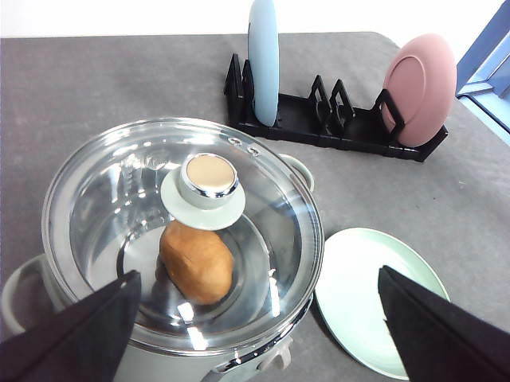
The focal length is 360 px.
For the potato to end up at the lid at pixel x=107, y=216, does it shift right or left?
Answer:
Left
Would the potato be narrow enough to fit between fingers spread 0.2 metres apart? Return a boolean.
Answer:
True
